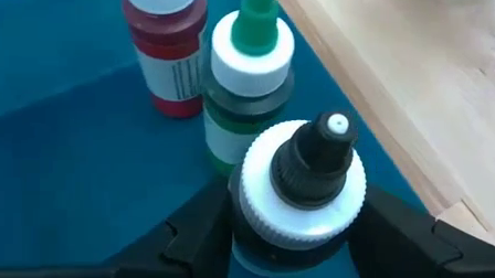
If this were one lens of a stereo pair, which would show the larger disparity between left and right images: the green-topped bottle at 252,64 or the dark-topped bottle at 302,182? the dark-topped bottle
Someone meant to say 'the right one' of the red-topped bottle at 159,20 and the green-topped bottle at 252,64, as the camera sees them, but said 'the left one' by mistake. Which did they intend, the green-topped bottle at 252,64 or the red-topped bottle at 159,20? the green-topped bottle
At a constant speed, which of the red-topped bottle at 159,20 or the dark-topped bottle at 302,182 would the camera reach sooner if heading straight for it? the dark-topped bottle
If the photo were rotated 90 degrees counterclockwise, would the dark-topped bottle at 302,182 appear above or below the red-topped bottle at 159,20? above
